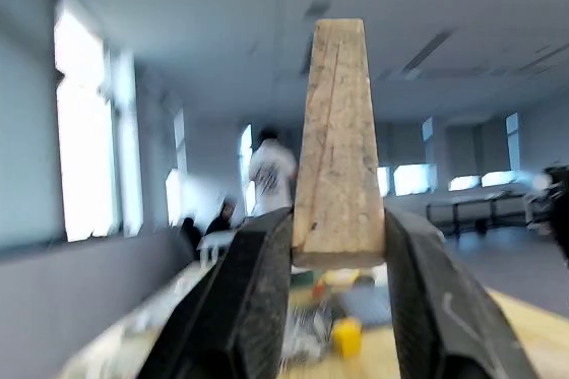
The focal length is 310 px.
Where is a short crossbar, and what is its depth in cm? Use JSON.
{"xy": [338, 122], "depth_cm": 12.0}
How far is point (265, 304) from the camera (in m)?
0.066
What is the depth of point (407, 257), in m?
0.069
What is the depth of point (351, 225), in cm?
9.7
